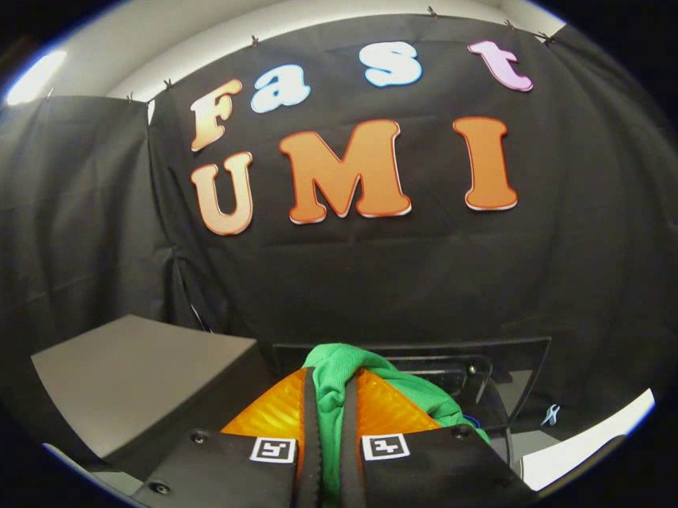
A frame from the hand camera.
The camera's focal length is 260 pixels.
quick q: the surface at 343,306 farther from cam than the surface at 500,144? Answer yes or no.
yes

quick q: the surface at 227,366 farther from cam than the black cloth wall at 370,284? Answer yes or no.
no

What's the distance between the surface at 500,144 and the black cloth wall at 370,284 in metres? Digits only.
0.656

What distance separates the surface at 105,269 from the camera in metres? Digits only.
0.755

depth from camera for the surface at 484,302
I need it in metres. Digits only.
0.708

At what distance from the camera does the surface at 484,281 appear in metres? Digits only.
0.697

